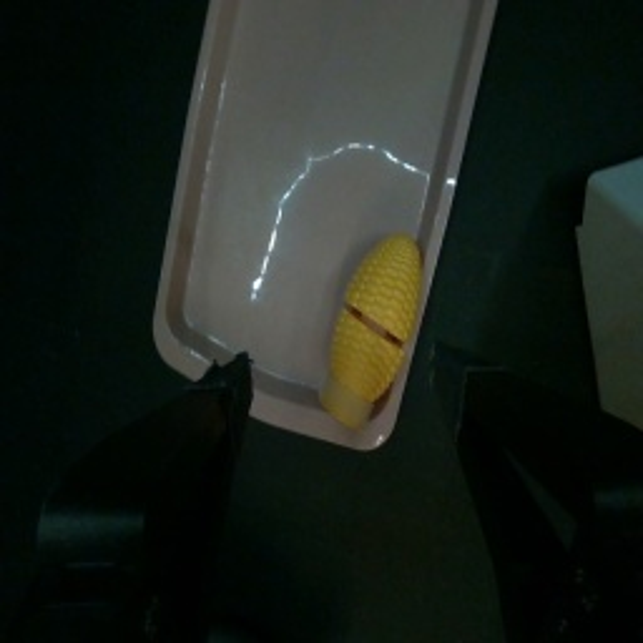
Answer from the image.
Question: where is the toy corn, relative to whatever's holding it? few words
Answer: in the pale tray

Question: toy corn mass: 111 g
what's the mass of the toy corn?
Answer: The toy corn has a mass of 111 g.

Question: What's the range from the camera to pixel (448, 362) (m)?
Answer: Around 0.130 meters.

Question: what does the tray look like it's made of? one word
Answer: Plastic

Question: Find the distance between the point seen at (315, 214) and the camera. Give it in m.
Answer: Around 0.216 meters.

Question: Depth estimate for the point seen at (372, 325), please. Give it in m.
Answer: Around 0.185 meters.

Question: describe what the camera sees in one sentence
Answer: A yellow toy corn cob with a slit across its middle lies in a pale, shallow tray on a dark surface, with two black gripper fingers in the foreground and part of a pale object at the right edge.

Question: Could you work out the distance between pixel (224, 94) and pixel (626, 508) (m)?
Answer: Around 0.219 meters.

